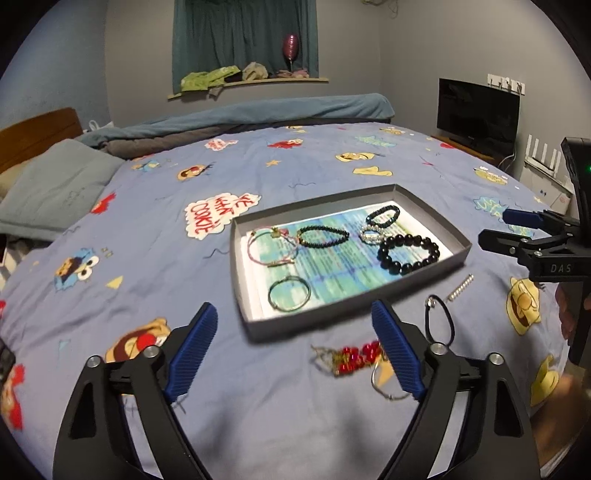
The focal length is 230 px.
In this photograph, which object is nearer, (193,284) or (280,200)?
(193,284)

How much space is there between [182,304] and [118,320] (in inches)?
3.95

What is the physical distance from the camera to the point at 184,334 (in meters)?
0.08

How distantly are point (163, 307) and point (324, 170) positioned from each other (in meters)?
0.46

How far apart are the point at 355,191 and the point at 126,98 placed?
2404 mm

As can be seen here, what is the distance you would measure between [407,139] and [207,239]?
0.91m

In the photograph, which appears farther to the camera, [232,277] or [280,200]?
[280,200]

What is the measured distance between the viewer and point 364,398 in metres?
0.15

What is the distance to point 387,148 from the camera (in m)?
0.69

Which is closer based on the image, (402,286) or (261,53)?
(402,286)

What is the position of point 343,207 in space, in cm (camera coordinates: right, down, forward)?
(7.9, -6.2, 37.4)

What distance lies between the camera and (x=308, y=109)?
3.531 feet

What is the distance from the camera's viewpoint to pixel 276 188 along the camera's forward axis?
1.540 feet

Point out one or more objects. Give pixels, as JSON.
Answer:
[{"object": "black TV", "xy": [478, 111]}, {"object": "grey pillow", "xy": [55, 188]}, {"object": "small metal chain", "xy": [460, 288]}, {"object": "thin metal ring", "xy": [289, 294]}, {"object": "grey shallow tray", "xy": [240, 281]}, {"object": "big black bead bracelet", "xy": [408, 253]}]

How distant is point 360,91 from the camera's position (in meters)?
2.07

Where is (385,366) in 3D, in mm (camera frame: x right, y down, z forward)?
(82, 112, 175)

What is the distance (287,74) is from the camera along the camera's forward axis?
205.4 centimetres

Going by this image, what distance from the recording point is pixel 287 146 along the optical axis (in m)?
0.76
